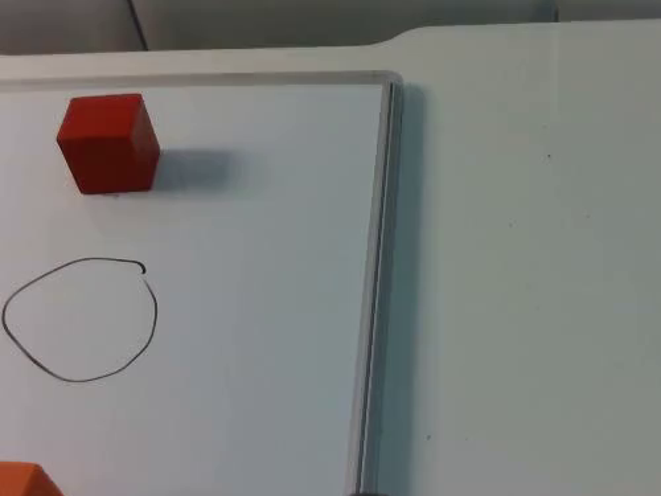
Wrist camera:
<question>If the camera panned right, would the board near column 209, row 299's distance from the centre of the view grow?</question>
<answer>Yes</answer>
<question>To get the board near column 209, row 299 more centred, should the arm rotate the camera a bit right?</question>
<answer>No</answer>
